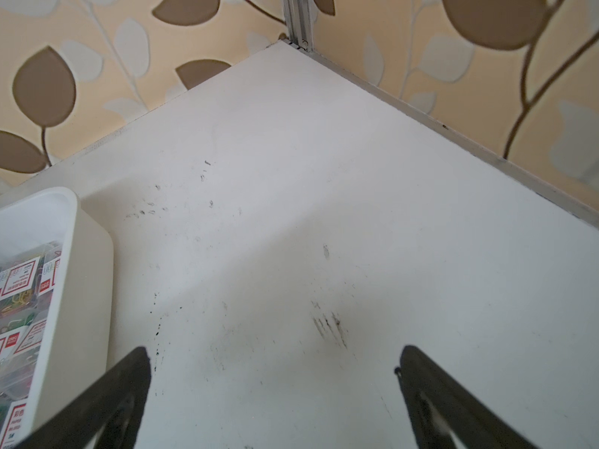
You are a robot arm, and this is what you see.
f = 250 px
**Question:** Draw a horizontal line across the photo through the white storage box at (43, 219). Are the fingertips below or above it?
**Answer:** below

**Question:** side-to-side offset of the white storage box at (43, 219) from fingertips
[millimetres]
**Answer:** 255 millimetres to the left

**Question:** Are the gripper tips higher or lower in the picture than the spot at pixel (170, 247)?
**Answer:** lower

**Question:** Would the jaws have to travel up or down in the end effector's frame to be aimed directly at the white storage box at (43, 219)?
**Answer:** down

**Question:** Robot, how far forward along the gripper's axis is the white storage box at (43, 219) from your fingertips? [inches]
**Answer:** 7.2 inches

